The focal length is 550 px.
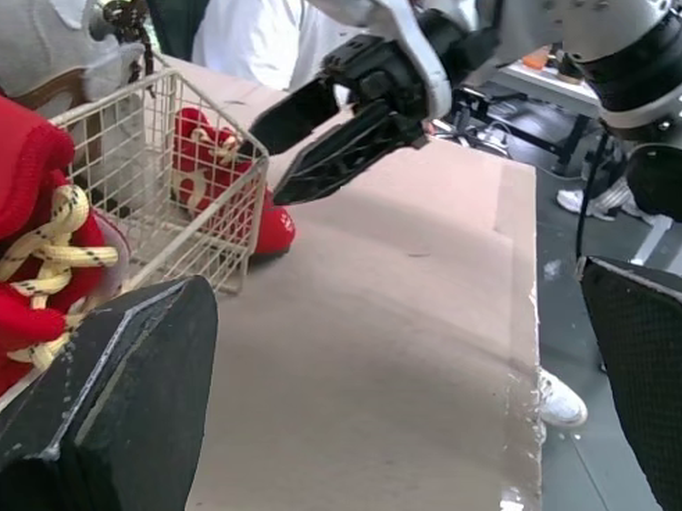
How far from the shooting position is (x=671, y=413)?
7.3cm

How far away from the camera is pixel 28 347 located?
0.165 meters

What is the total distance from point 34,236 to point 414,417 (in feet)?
0.730

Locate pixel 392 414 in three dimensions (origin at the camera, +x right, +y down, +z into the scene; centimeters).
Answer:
(2.9, 9.0, 31.0)

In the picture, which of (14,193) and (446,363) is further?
(446,363)

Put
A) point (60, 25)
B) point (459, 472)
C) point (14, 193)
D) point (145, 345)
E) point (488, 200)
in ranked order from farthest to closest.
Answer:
point (488, 200), point (459, 472), point (60, 25), point (14, 193), point (145, 345)

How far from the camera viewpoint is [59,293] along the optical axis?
0.178 metres

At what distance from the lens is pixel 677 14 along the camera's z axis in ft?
0.973

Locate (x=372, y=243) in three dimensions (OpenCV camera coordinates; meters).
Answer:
(0.027, -0.010, 0.457)

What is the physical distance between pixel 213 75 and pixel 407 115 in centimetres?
49.4

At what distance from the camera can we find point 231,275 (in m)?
0.371

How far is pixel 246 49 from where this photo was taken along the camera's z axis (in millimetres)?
886

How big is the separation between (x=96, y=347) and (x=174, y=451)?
19mm

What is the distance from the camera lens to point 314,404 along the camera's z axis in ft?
1.002

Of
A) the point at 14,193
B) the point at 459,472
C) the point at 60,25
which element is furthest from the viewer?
the point at 459,472

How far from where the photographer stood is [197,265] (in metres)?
0.361

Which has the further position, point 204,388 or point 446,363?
point 446,363

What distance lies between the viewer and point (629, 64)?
1.000 ft

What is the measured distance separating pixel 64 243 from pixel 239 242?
0.190 metres

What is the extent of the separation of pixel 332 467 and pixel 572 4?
0.896 feet

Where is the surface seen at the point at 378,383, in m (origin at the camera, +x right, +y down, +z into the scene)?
(0.023, 0.077, 0.328)

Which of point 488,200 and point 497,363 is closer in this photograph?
point 497,363
